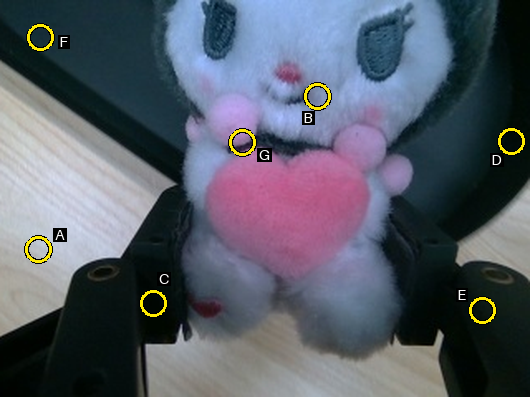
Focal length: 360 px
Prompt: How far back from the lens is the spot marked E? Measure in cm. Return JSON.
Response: {"estimate_cm": 5.9}

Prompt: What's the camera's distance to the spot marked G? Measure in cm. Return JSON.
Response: {"estimate_cm": 6.1}

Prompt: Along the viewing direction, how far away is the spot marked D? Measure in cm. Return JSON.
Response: {"estimate_cm": 16.1}

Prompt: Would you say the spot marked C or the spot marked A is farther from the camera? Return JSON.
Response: {"estimate": "spot marked A"}

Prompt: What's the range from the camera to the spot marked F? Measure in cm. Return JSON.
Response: {"estimate_cm": 16.3}

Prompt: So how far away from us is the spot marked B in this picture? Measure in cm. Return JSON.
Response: {"estimate_cm": 5.8}

